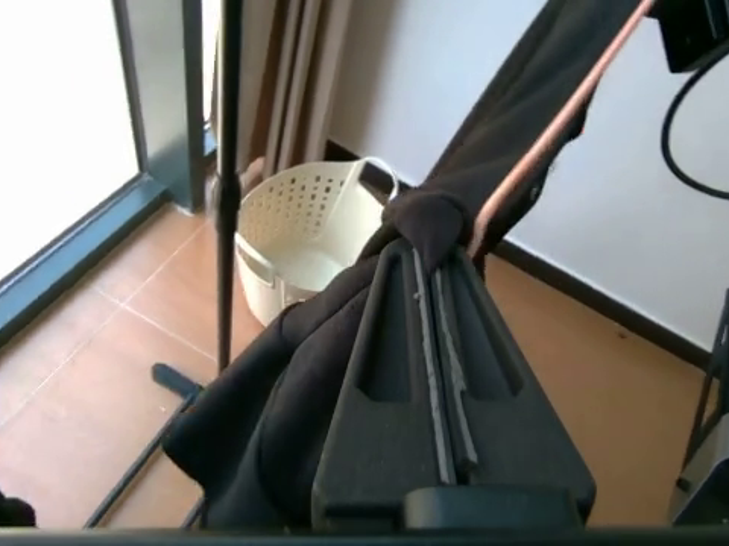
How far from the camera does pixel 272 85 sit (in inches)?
51.62

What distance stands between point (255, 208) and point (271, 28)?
1.381 ft

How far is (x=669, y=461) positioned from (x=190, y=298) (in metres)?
1.392

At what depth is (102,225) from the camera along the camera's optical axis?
134.8cm

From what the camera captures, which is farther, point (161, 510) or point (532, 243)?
point (532, 243)

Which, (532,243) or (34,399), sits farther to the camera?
(532,243)

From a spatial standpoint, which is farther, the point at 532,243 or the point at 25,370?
the point at 532,243

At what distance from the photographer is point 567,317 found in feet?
5.080

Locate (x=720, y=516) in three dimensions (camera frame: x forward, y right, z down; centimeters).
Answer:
(41.3, 31.2, 21.4)

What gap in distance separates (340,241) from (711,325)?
1137mm

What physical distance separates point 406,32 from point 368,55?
13.4 centimetres

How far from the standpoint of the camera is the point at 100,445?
3.590ft

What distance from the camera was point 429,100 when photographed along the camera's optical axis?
1373 mm

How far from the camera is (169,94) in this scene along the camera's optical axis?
119.2cm

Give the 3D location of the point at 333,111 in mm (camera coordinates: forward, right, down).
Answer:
(1542, -94, -505)

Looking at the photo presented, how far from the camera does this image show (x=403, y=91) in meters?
1.387

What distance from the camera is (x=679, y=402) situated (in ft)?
4.748

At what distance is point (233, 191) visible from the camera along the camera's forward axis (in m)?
0.548

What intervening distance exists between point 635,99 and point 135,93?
1210mm

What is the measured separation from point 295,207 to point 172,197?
1.351 ft

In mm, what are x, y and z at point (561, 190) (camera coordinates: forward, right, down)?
(1369, 558, -235)
